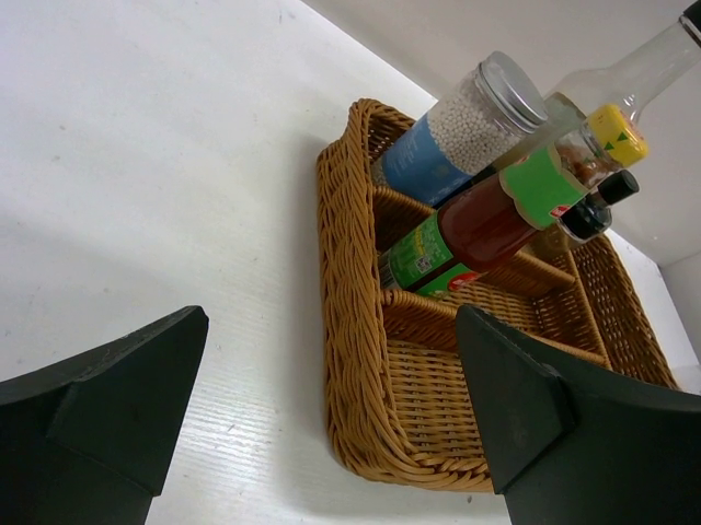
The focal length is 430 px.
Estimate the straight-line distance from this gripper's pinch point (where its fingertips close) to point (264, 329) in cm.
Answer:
13.1

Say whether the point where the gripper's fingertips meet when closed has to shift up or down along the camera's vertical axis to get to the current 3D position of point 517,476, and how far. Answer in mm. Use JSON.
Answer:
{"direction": "down", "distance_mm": 32}

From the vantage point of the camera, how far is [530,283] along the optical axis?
42.1 centimetres

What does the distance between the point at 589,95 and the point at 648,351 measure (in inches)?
12.20

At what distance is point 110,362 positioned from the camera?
93mm

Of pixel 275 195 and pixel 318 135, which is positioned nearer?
pixel 275 195

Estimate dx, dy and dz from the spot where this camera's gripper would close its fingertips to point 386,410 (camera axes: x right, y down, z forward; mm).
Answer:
(27, 56, 67)

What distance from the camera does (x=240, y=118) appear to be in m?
0.348

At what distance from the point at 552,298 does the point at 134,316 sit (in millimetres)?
388

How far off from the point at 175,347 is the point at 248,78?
320mm

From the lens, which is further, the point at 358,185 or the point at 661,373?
the point at 661,373

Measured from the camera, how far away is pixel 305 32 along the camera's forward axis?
471mm

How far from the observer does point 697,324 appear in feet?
2.530

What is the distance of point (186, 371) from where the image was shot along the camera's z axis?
0.134m

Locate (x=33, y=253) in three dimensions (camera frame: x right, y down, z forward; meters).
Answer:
(-0.158, -0.008, 0.216)

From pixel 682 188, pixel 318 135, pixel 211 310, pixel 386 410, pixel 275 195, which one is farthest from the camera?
pixel 682 188

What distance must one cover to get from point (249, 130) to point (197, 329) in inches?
9.63

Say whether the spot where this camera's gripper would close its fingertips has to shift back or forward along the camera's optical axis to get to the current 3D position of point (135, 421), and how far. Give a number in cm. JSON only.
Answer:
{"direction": "back", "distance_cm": 4.8}

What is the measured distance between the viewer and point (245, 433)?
0.234 metres

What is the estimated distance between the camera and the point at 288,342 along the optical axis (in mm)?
276

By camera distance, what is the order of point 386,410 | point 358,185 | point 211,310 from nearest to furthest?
point 386,410 → point 211,310 → point 358,185

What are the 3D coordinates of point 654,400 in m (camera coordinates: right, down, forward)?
(0.047, 0.020, 0.064)

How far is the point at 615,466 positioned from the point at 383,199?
259 millimetres

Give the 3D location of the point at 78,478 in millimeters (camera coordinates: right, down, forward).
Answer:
(-50, 40, 80)

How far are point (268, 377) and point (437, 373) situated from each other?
0.134 meters

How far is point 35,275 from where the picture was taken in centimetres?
21.2

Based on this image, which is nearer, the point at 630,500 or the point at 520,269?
the point at 630,500
